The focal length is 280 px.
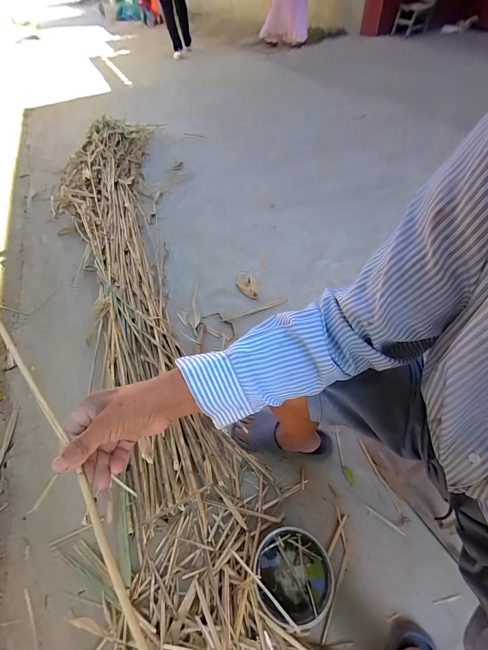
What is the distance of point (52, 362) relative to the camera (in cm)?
103.1

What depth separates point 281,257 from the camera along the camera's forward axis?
139.1 cm

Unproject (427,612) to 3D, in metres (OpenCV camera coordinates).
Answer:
(0.388, 0.607, 0.545)

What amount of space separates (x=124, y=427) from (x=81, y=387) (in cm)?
89.2

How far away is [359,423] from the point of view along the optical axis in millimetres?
436

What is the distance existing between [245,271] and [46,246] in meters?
1.083

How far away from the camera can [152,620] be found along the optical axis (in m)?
0.551

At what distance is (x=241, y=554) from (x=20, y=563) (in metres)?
0.541

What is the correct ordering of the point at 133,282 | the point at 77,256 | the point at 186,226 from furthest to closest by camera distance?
the point at 186,226, the point at 77,256, the point at 133,282

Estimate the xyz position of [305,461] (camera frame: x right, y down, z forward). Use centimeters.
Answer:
(17.0, 38.0, 75.1)

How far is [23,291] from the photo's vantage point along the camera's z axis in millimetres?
1285

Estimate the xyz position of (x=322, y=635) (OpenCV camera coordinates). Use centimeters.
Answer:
(16.3, 64.3, 53.2)

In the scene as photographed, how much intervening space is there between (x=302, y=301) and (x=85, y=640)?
1.080 metres

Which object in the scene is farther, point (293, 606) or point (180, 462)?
point (180, 462)

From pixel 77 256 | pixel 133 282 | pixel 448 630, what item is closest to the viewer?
pixel 448 630

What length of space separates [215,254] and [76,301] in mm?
660

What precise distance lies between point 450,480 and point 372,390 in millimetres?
134

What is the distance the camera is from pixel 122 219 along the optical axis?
1342 millimetres

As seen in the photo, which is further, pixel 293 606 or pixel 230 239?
pixel 230 239

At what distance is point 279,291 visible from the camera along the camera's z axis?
3.855 ft

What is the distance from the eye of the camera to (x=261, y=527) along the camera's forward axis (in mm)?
653

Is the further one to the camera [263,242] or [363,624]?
[263,242]

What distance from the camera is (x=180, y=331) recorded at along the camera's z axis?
1018 millimetres
